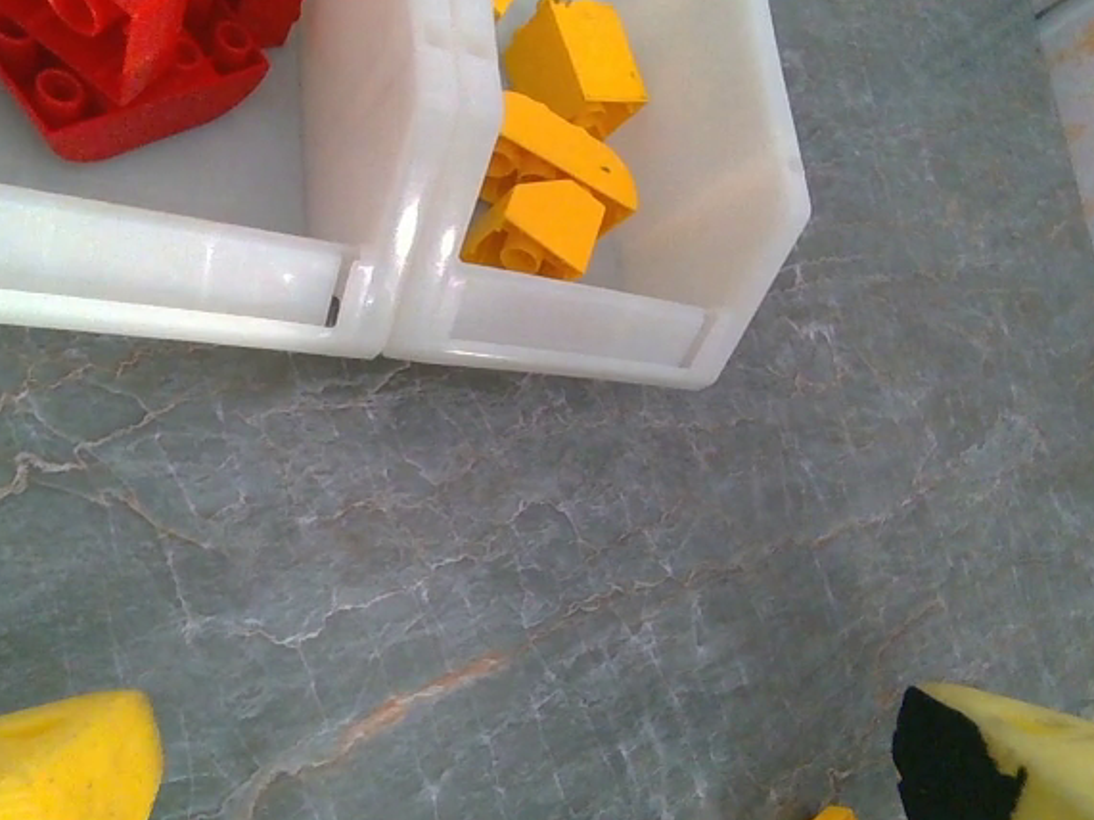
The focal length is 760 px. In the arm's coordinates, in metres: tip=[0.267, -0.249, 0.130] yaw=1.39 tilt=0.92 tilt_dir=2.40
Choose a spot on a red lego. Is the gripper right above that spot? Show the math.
Red lego: at (221, 64)
Spot straight below the gripper: (260, 700)
Offset right in the image ~ -0.030 m
Offset up in the image ~ 0.162 m
Image right, in the arm's axes = (cos(yaw), sin(yaw)) = (cos(1.39), sin(1.39)) = (0.180, 0.984)
Image up, in the arm's axes = (-sin(yaw), cos(yaw)) = (-0.984, 0.180)
Move = offset right * image right + offset up * image up = -0.030 * (0.180, 0.984) + 0.162 * (-0.984, 0.180) = (-0.165, 0.000) m
Target = tip + move = (0.267, -0.249) + (-0.165, 0.000) = (0.102, -0.249) m
Distance to move = sqrt((-0.165)**2 + 0.000**2) = 0.165 m
Lined up (within 0.02 m)? 0.165 >= 0.02, so no
